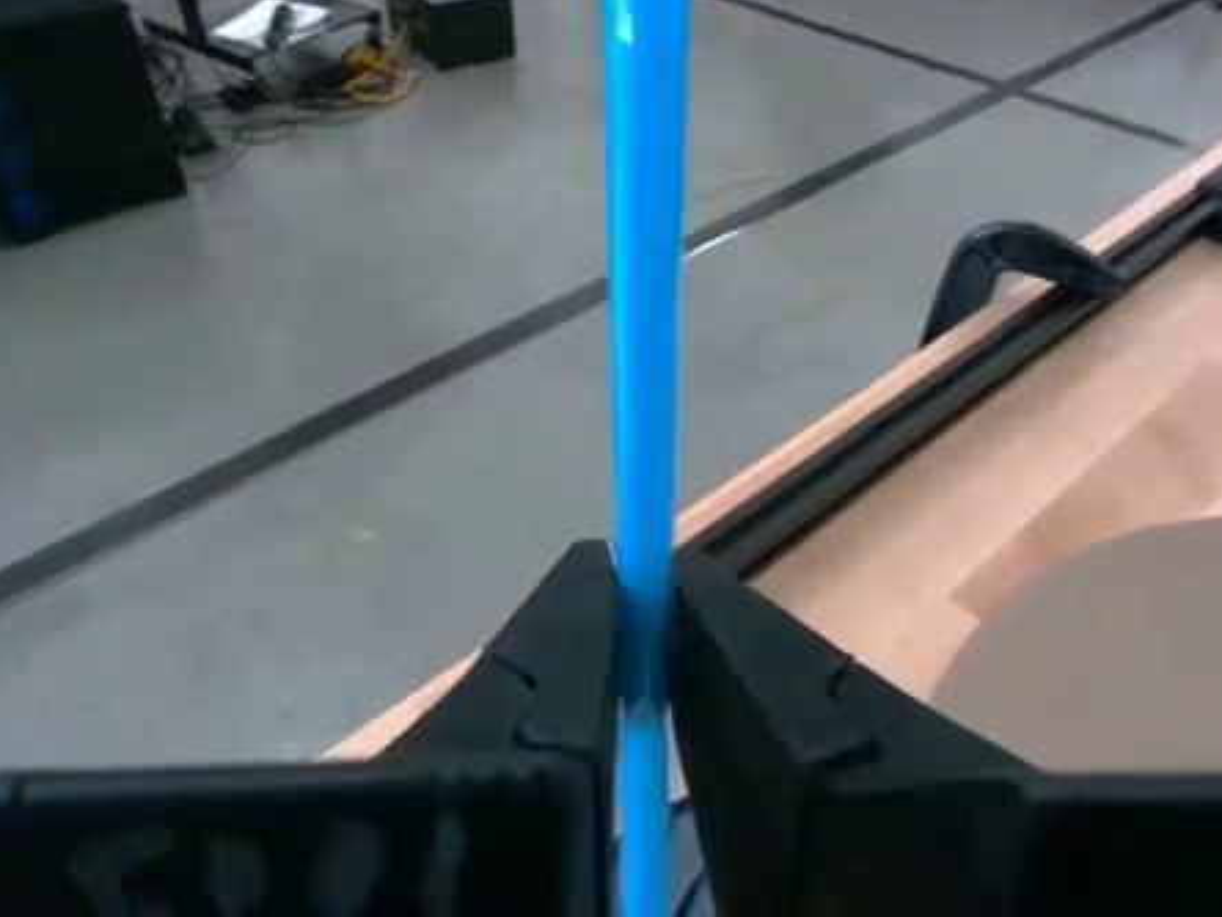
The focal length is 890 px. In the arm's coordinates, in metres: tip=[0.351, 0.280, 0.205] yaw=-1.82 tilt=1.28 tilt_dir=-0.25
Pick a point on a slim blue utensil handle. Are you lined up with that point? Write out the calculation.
Slim blue utensil handle: pixel (645, 183)
Spot straight below the gripper: (651, 584)
Offset right in the picture ≈ -0.004 m
Offset up in the picture ≈ -0.001 m
Picture right, in the arm's axes = (cos(yaw), sin(yaw)) = (cos(-1.82), sin(-1.82)) = (-0.247, -0.969)
Picture up, in the arm's axes = (-sin(yaw), cos(yaw)) = (0.969, -0.247)
Move = offset right × picture right + offset up × picture up = -0.004 × (-0.247, -0.969) + (-0.001) × (0.969, -0.247) = (0.000, 0.004) m
New position = tip + move = (0.351, 0.280) + (0.000, 0.004) = (0.351, 0.284) m
Distance to move = √(0.000² + 0.004²) = 0.004 m
Lined up (within 0.02 m)? 0.004 < 0.02, so yes
